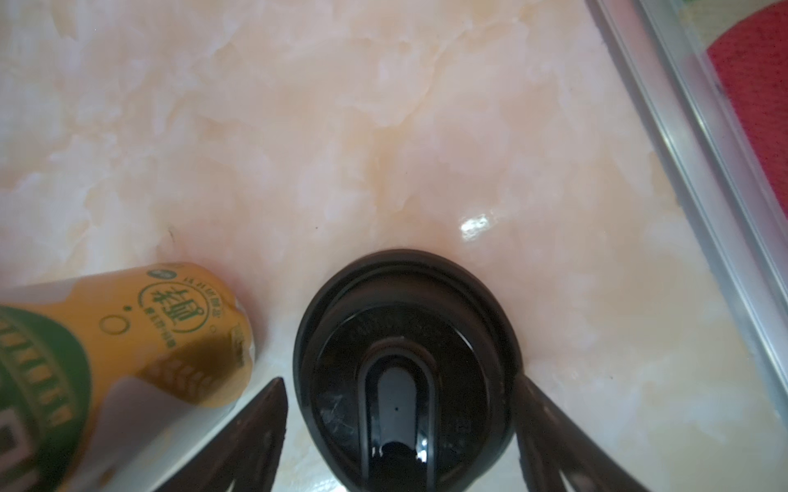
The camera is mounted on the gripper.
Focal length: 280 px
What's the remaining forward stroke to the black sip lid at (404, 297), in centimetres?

approx. 1.3 centimetres

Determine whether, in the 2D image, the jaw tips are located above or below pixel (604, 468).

above

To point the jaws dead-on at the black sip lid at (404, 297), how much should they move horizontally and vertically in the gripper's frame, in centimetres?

right: 0.3 centimetres, up: 2.7 centimetres

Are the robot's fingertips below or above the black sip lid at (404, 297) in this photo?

below

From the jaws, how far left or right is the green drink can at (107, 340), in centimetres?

left: 6.8 centimetres

